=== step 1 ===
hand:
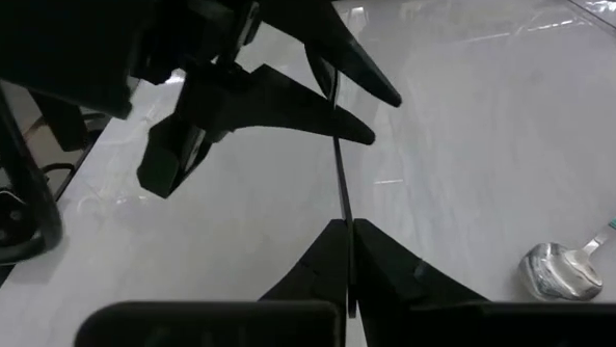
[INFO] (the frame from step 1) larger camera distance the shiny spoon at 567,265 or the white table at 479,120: The white table.
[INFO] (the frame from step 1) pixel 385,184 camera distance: 10.2 inches.
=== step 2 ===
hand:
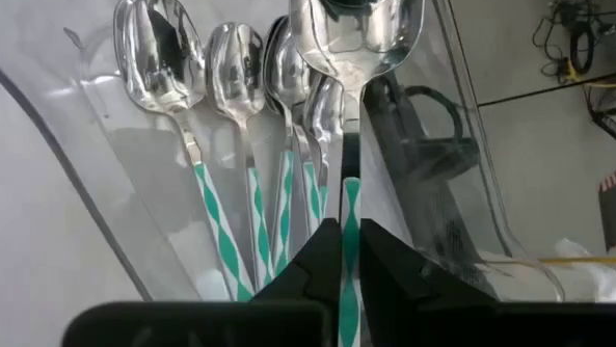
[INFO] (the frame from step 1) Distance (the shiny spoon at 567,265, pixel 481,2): 14.8 inches.
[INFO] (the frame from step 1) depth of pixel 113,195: 12.0 inches.
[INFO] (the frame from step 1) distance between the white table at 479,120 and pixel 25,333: 14.8 inches.
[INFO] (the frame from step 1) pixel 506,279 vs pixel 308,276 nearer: Pixel 308,276.
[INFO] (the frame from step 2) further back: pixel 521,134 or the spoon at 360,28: Pixel 521,134.
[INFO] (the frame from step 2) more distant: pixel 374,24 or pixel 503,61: Pixel 503,61.
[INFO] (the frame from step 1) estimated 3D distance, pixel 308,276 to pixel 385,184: 7.9 inches.
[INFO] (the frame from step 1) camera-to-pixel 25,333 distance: 9.0 inches.
